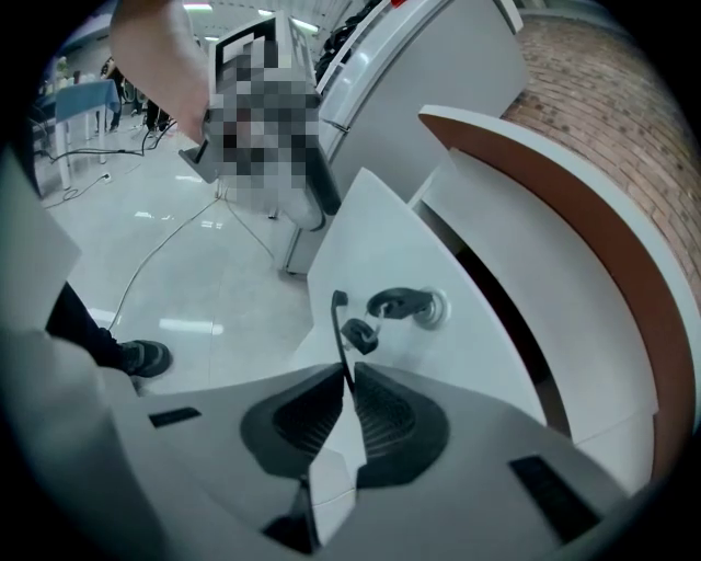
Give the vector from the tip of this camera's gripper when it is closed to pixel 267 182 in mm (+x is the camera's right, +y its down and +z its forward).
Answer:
(-60, -131, 4)

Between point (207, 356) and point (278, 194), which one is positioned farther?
point (207, 356)

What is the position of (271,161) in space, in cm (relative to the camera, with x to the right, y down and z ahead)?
(-6.2, -9.1, 10.2)

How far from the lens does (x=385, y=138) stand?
1.428 feet

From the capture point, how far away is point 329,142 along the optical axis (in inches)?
16.23

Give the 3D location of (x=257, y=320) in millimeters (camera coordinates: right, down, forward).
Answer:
(-391, 166, 619)

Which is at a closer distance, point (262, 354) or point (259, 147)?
point (259, 147)

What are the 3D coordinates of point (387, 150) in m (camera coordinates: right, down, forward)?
(0.120, -0.444, 0.471)

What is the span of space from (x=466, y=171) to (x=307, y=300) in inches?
30.83

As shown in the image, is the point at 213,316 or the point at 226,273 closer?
the point at 213,316

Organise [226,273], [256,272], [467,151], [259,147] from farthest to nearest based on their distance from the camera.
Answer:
1. [256,272]
2. [226,273]
3. [467,151]
4. [259,147]

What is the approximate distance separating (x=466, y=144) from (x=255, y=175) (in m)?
0.19

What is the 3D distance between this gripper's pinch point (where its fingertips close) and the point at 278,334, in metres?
0.62

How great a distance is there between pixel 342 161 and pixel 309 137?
15.62 inches

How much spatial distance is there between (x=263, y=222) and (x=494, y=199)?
1.18 meters

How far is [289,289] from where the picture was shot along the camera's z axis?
2.600 feet

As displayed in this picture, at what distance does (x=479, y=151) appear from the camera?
0.10 meters

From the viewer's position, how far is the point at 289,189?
0.12m

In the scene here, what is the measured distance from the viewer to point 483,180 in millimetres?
116

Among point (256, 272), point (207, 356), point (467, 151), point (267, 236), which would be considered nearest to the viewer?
point (467, 151)

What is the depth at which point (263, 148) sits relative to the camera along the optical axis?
3.82 inches

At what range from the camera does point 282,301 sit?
728 millimetres

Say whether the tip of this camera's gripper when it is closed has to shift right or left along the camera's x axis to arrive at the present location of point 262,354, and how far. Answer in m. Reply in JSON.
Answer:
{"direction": "left", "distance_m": 0.333}

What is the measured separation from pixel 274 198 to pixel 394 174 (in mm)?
595

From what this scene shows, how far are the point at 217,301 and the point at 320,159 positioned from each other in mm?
699

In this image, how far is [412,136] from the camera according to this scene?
44.0 cm

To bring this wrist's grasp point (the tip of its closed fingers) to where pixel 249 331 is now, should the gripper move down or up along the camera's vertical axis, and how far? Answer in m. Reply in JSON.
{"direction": "down", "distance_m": 0.149}
